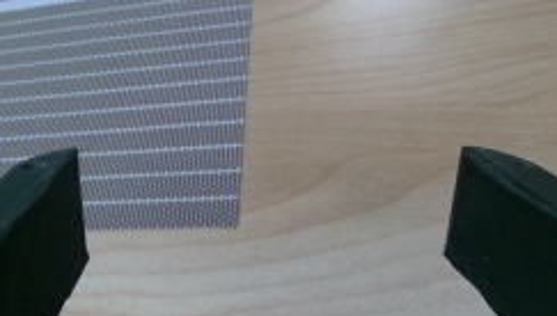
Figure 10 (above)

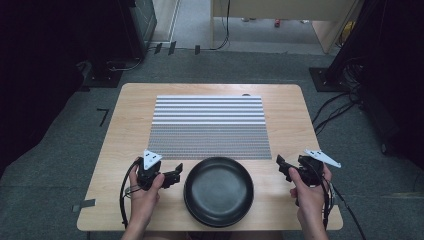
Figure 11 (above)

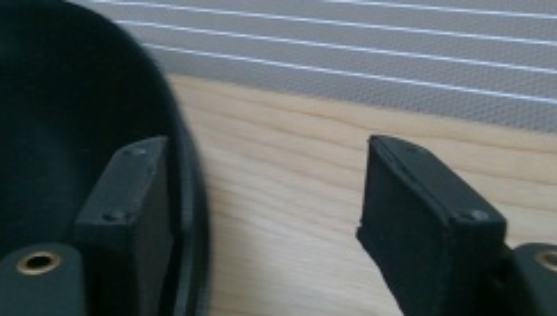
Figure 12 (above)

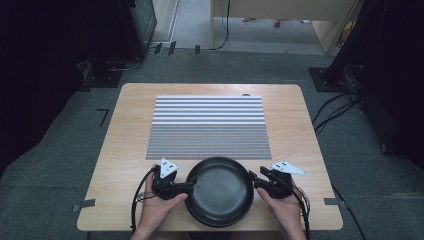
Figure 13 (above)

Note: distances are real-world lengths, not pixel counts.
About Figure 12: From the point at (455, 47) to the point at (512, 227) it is seven centimetres.
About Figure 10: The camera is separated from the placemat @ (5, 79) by twenty-six centimetres.
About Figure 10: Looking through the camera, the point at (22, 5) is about twenty-nine centimetres away.
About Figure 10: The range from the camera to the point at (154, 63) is twenty-five centimetres.
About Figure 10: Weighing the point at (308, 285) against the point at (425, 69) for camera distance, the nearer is the point at (308, 285).
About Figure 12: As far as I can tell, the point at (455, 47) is nineteen centimetres from the camera.
